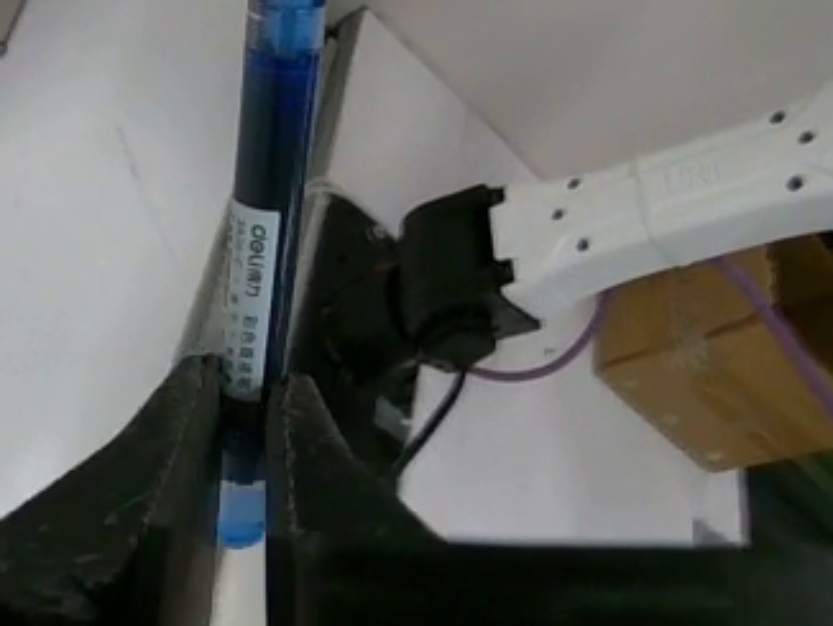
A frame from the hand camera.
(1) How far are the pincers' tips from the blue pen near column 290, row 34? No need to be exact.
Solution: About 2 inches
